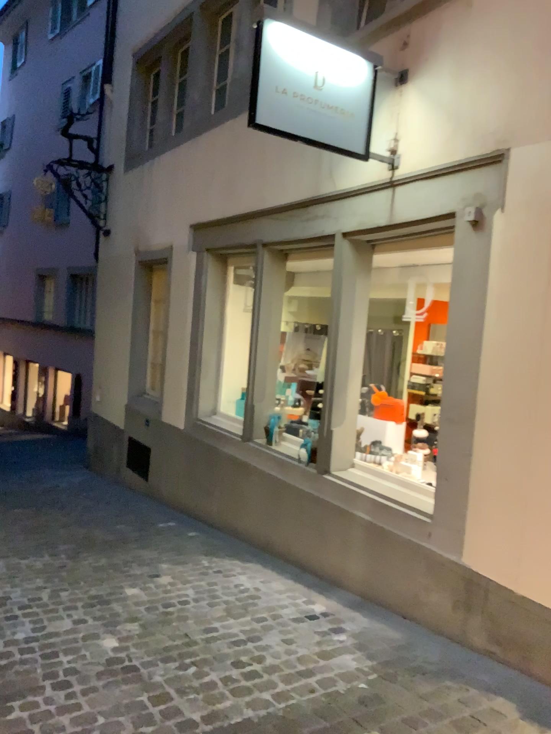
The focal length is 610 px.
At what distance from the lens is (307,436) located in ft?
14.8

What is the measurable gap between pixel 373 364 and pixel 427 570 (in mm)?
1497

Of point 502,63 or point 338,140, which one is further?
point 338,140

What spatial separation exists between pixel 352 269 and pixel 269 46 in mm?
1540

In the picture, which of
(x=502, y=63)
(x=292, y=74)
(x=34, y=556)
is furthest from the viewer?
(x=34, y=556)

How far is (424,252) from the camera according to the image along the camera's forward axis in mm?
3797

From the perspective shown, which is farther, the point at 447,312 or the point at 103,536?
the point at 103,536

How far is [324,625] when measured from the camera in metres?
3.29

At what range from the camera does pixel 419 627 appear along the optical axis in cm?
331

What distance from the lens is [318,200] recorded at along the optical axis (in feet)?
14.3

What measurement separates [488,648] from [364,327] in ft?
7.02

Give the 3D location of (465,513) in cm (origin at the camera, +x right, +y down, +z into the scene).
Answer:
(98, 80, 316)

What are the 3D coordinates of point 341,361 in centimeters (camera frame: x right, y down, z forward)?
(46, 2, 423)

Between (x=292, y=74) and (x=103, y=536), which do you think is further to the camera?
(x=103, y=536)

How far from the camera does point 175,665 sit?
2818mm

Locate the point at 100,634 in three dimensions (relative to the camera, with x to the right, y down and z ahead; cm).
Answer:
(-89, 140, 313)

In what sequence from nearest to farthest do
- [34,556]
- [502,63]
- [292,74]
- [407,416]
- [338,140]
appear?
1. [502,63]
2. [292,74]
3. [338,140]
4. [34,556]
5. [407,416]

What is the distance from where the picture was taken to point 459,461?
3.22 metres

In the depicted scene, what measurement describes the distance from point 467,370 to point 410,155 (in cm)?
133

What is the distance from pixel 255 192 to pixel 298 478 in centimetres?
231

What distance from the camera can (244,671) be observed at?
2771 mm

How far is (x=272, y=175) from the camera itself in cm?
483

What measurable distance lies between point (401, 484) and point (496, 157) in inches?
79.4
